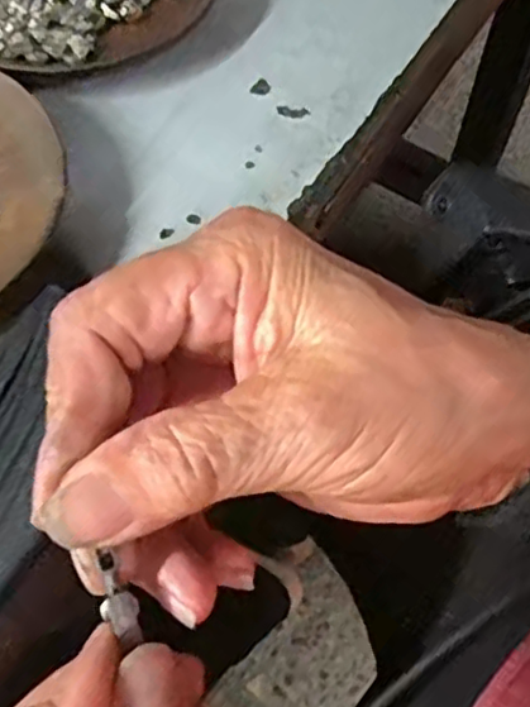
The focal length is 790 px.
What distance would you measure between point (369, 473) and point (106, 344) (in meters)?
0.061

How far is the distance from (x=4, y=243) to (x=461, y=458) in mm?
157

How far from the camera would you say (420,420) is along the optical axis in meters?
0.165

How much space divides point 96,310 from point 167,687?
79 millimetres

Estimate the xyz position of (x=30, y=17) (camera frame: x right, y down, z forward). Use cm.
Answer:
(-8.2, -11.9, 28.4)

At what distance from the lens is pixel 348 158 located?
0.285 m

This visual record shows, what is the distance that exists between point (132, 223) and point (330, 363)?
125 mm

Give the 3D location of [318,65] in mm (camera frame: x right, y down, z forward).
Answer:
(20, -108, 294)

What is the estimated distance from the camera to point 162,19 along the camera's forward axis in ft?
0.965

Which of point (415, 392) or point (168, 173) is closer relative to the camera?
point (415, 392)

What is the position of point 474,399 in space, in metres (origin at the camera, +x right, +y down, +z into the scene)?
(0.046, 0.010, 0.170)

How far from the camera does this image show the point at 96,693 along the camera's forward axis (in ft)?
0.518

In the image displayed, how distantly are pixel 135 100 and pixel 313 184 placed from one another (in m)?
0.071

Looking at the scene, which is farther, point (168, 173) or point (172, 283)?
point (168, 173)

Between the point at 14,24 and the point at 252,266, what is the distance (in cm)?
17.1

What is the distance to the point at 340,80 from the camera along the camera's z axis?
290mm

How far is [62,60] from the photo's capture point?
0.281 m

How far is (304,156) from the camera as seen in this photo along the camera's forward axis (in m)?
0.276

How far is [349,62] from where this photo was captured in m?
0.293

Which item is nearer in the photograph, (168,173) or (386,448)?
(386,448)

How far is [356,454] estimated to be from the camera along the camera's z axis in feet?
0.531
